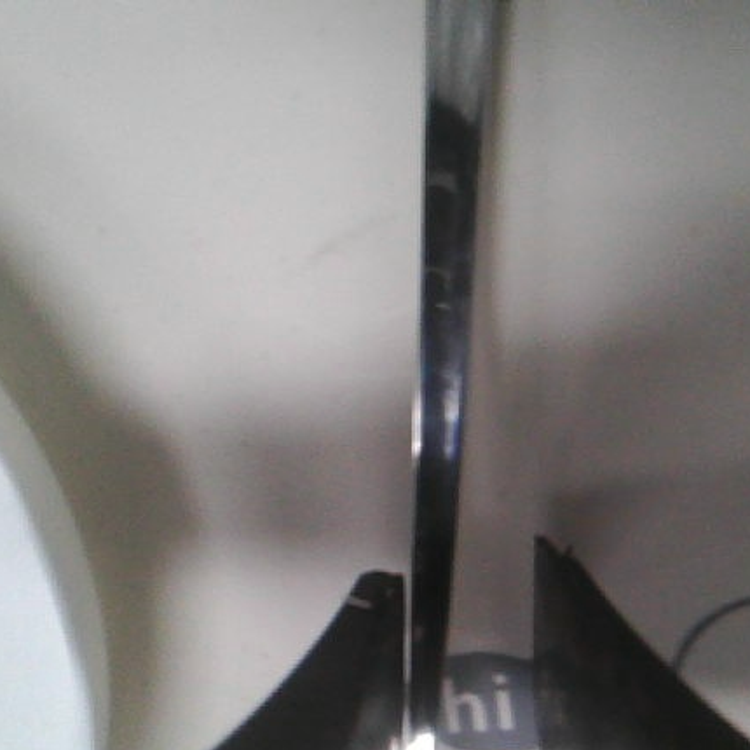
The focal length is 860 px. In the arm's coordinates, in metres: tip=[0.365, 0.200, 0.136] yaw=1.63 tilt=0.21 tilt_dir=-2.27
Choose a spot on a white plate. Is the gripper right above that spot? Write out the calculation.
White plate: at (4, 644)
Spot straight below the gripper: (496, 580)
Offset right in the picture: about -0.079 m
Offset up in the picture: about -0.010 m
Picture right, in the arm's axes = (cos(yaw), sin(yaw)) = (cos(1.63), sin(1.63)) = (-0.059, 0.998)
Picture up, in the arm's axes = (-sin(yaw), cos(yaw)) = (-0.998, -0.059)
Move = offset right * picture right + offset up * picture up = -0.079 * (-0.059, 0.998) + (-0.010) * (-0.998, -0.059) = (0.015, -0.078) m
New position = tip + move = (0.365, 0.200) + (0.015, -0.078) = (0.380, 0.122) m
Distance to move = sqrt(0.015^2 + (-0.078)^2) = 0.079 m
Lined up (within 0.02 m)? 0.079 >= 0.02, so no
